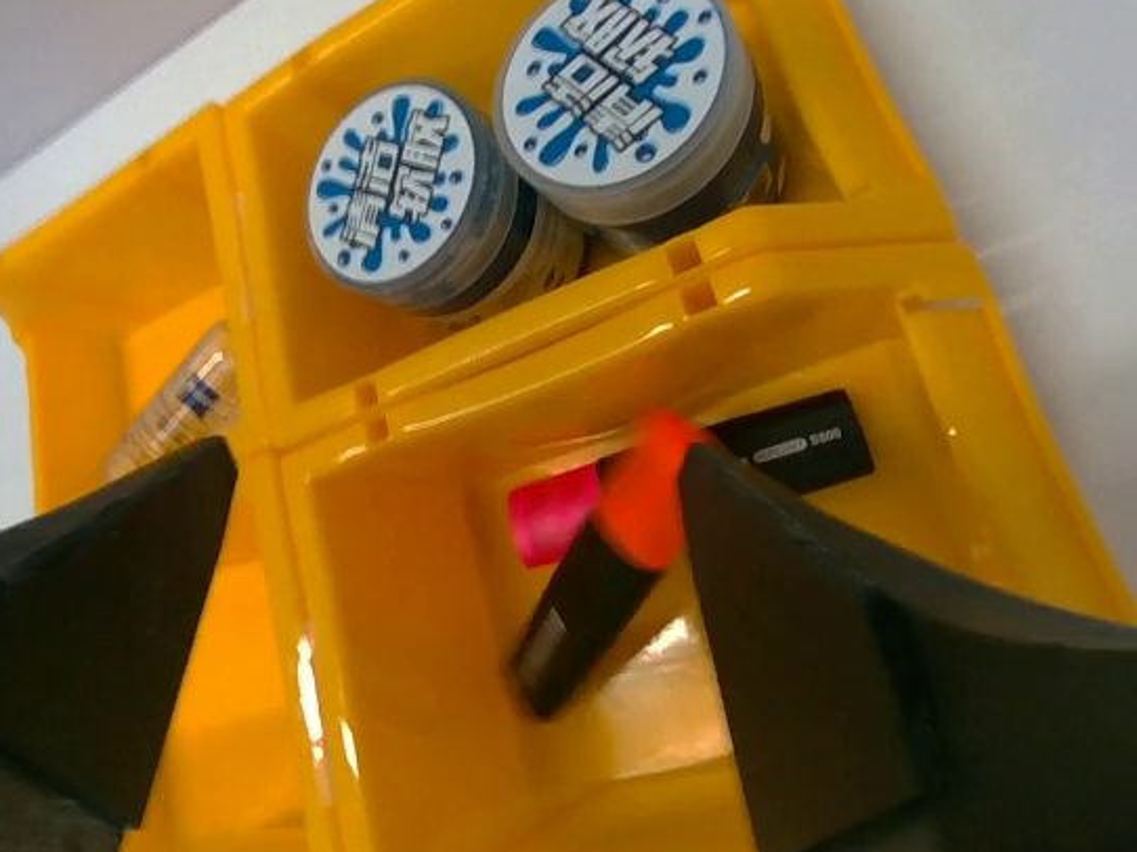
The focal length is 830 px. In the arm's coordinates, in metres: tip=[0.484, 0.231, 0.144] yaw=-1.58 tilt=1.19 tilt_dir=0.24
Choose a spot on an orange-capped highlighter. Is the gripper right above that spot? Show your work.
Orange-capped highlighter: at (603, 563)
Spot straight below the gripper: (633, 494)
Offset right in the picture ≈ -0.011 m
Offset up in the picture ≈ -0.018 m
Picture right, in the arm's axes = (cos(yaw), sin(yaw)) = (cos(-1.58), sin(-1.58)) = (-0.009, -1.000)
Picture up, in the arm's axes = (-sin(yaw), cos(yaw)) = (1.000, -0.009)
Move = offset right × picture right + offset up × picture up = -0.011 × (-0.009, -1.000) + (-0.018) × (1.000, -0.009) = (-0.018, 0.011) m
New position = tip + move = (0.484, 0.231) + (-0.018, 0.011) = (0.466, 0.242) m
Length of the move = √((-0.018)² + 0.011²) = 0.021 m
Lined up (within 0.02 m)? 0.021 ≥ 0.02, so no
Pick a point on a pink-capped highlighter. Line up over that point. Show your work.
Pink-capped highlighter: at (554, 515)
Spot straight below the gripper: (633, 494)
Offset right in the picture ≈ -0.032 m
Offset up in the picture ≈ -0.003 m
Picture right, in the arm's axes = (cos(yaw), sin(yaw)) = (cos(-1.58), sin(-1.58)) = (-0.009, -1.000)
Picture up, in the arm's axes = (-sin(yaw), cos(yaw)) = (1.000, -0.009)
Move = offset right × picture right + offset up × picture up = -0.032 × (-0.009, -1.000) + (-0.003) × (1.000, -0.009) = (-0.003, 0.032) m
New position = tip + move = (0.484, 0.231) + (-0.003, 0.032) = (0.481, 0.263) m
Length of the move = √((-0.003)² + 0.032²) = 0.032 m
Already lined up (within 0.02 m)? 0.032 ≥ 0.02, so no
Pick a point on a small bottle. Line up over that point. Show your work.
Small bottle: at (183, 401)
Spot straight below the gripper: (633, 494)
Offset right in the picture ≈ -0.181 m
Offset up in the picture ≈ 0.042 m
Picture right, in the arm's axes = (cos(yaw), sin(yaw)) = (cos(-1.58), sin(-1.58)) = (-0.009, -1.000)
Picture up, in the arm's axes = (-sin(yaw), cos(yaw)) = (1.000, -0.009)
Move = offset right × picture right + offset up × picture up = -0.181 × (-0.009, -1.000) + 0.042 × (1.000, -0.009) = (0.044, 0.181) m
New position = tip + move = (0.484, 0.231) + (0.044, 0.181) = (0.528, 0.412) m
Length of the move = √(0.044² + 0.181²) = 0.186 m
Already lined up (within 0.02 m)? 0.186 ≥ 0.02, so no
